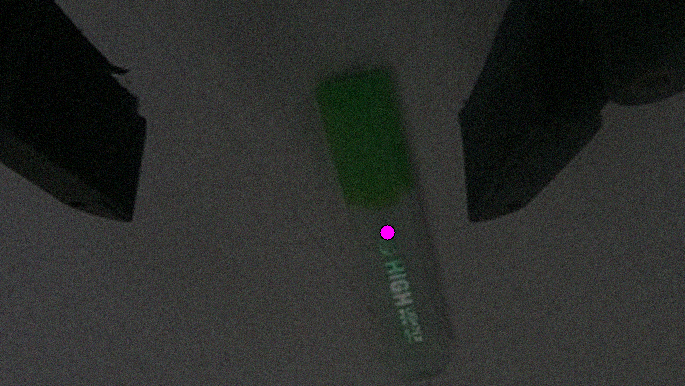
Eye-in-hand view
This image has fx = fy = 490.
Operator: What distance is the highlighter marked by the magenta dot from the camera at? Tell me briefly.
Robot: I'd estimate 16.4 cm.
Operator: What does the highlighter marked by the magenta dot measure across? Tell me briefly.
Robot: About 2.4 cm across.
